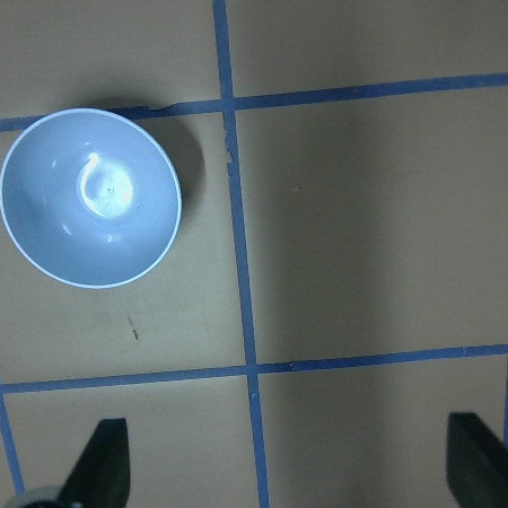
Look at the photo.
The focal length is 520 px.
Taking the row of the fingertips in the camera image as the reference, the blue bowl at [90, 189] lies above it.
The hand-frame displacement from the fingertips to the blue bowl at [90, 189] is 6 inches left, 3 inches up and 11 inches forward.
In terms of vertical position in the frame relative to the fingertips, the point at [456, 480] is further down.
